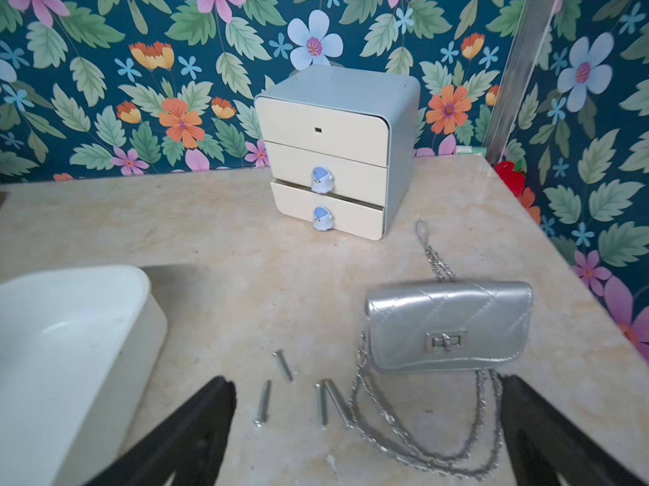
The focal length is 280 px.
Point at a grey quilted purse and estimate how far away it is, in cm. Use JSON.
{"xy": [440, 326], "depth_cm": 21.9}
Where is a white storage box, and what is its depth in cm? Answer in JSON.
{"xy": [339, 115], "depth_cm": 29.4}
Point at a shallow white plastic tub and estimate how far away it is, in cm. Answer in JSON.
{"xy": [57, 341], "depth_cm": 29.4}
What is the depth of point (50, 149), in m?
0.51
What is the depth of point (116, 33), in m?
0.41
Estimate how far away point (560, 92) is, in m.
0.42
